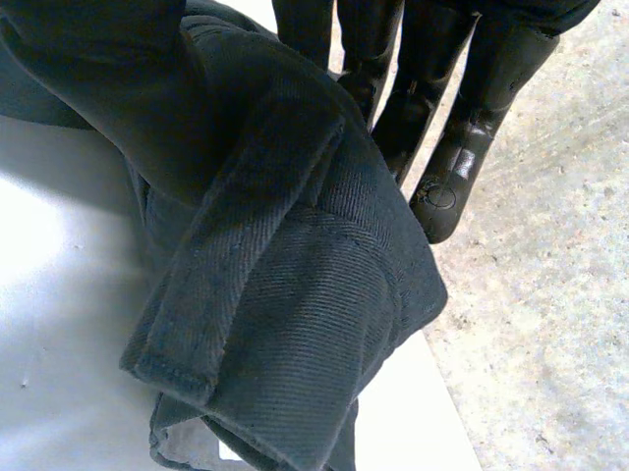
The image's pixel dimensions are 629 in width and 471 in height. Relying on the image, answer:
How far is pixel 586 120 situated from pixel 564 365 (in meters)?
0.381

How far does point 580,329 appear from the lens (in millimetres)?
576

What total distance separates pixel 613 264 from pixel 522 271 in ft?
0.393

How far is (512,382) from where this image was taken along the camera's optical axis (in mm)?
615

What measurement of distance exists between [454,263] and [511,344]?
0.157 m

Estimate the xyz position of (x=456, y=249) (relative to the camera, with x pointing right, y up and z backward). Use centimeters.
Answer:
(25.5, -3.1, -67.9)

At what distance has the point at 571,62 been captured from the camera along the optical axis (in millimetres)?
616

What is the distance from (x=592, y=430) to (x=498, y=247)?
292mm

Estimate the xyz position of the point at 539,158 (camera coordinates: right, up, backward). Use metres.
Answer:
(0.372, 0.121, -0.627)

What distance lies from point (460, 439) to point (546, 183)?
43.5cm

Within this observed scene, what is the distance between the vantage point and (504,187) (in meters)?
0.649

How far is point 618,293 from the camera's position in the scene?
0.557m

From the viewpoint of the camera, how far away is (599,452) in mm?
552

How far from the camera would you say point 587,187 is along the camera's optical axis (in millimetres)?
589

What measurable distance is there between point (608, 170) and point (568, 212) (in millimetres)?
81

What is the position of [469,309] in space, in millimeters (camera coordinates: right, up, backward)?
(270, -132, -659)

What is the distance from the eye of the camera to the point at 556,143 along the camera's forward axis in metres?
0.615

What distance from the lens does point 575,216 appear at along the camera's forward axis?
1.947 feet

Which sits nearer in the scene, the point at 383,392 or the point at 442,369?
the point at 383,392
